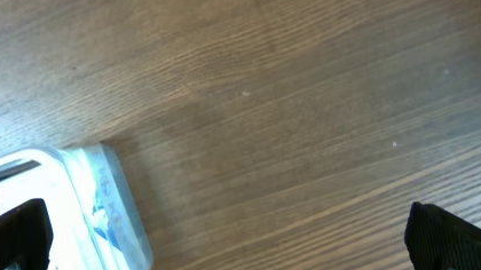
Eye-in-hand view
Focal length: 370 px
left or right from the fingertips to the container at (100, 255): left
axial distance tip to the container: 11 centimetres
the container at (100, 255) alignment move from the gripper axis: 9 centimetres left and 14 centimetres down
